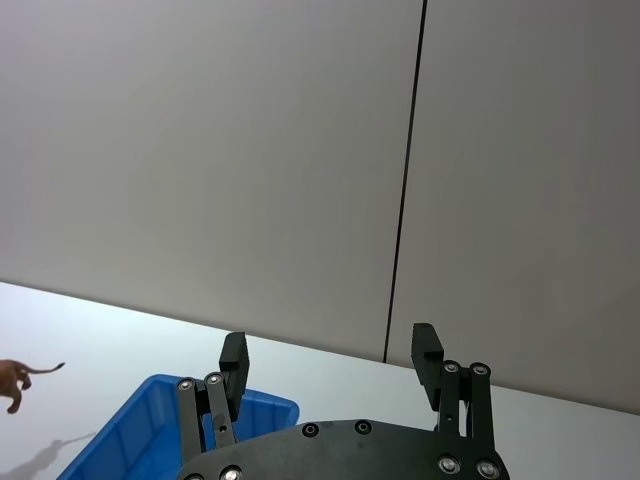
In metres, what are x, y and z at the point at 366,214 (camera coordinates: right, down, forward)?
(0.062, -0.034, 0.505)

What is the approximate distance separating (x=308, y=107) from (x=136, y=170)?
0.936 feet

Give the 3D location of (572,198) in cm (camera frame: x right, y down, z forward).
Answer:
(27.6, -4.6, 42.4)

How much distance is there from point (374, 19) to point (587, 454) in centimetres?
53.4

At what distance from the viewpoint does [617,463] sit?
1.397ft

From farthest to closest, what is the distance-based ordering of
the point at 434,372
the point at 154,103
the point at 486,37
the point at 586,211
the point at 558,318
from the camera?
1. the point at 154,103
2. the point at 558,318
3. the point at 586,211
4. the point at 486,37
5. the point at 434,372

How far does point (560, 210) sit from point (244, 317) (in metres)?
0.46

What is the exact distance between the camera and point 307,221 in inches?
21.01

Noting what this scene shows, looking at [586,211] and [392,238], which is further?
[392,238]

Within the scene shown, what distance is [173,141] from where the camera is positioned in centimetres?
54.7

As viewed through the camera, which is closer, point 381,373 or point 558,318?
point 558,318

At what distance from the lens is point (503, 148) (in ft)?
1.40

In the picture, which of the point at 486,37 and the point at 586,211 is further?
the point at 586,211

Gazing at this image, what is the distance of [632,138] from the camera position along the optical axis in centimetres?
38.7

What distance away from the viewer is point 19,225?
697mm

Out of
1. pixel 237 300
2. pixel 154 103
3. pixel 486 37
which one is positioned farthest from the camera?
pixel 237 300

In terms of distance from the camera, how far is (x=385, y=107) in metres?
0.45

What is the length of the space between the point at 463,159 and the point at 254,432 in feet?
1.26

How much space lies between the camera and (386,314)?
1.803ft

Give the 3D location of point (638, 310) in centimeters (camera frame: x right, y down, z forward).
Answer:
(36.3, 7.9, 44.3)

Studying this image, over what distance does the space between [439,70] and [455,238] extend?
0.636ft

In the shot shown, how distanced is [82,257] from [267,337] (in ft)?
1.17

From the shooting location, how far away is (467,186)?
45.4cm
